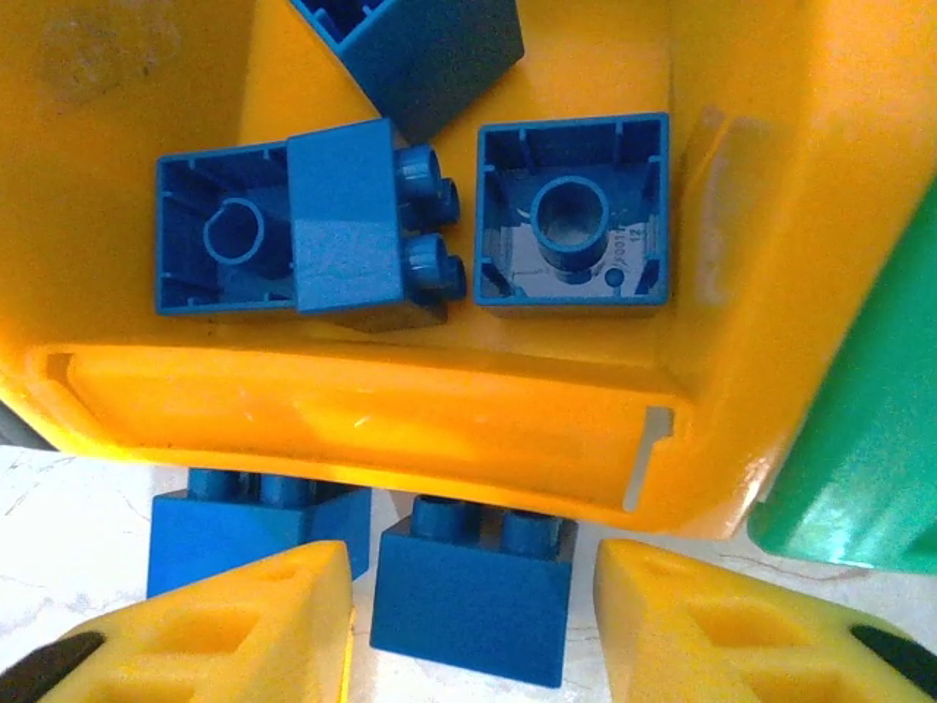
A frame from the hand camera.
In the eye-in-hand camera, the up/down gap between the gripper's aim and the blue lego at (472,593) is 2 mm down.
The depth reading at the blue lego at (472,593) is 91 mm.
